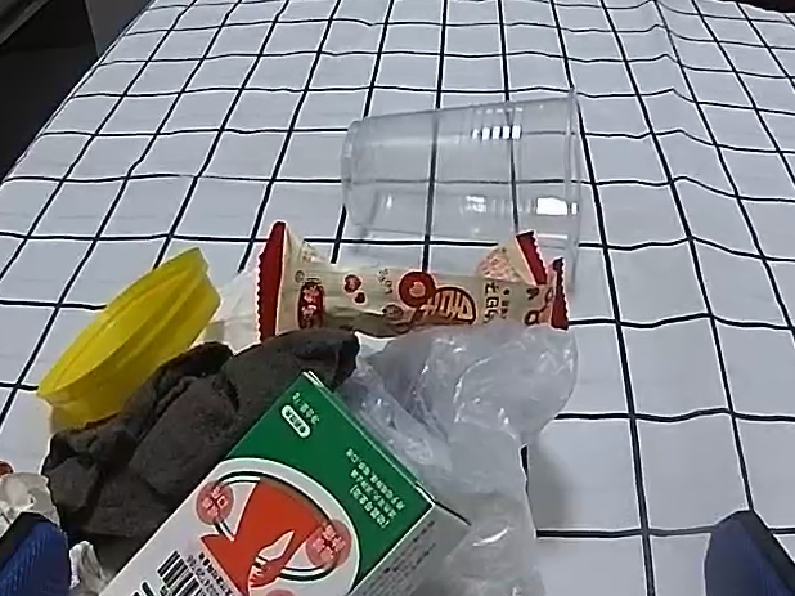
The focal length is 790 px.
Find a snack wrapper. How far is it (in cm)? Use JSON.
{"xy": [301, 287], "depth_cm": 25.0}
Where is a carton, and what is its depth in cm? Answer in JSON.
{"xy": [308, 532], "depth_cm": 17.5}
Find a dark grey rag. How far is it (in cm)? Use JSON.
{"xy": [122, 474], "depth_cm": 22.0}
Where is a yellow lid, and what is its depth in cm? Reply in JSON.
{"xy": [158, 317], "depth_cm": 24.8}
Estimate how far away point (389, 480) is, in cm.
17.3
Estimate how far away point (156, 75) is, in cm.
47.9
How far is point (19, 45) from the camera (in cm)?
83.8
